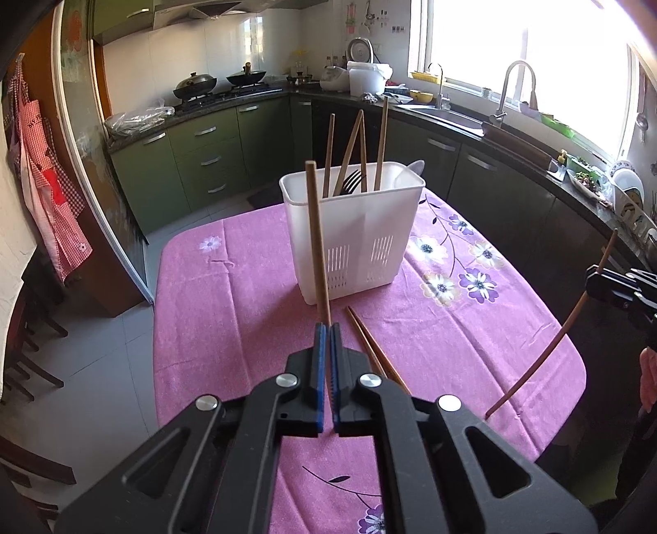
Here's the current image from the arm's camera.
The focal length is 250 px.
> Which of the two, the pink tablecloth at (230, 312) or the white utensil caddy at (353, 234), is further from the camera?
pink tablecloth
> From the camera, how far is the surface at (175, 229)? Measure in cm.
161.3
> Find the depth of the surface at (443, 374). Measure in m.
0.258
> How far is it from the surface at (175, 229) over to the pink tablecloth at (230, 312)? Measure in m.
1.661
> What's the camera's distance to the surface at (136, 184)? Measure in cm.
122.3
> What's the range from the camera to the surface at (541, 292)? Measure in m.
0.705
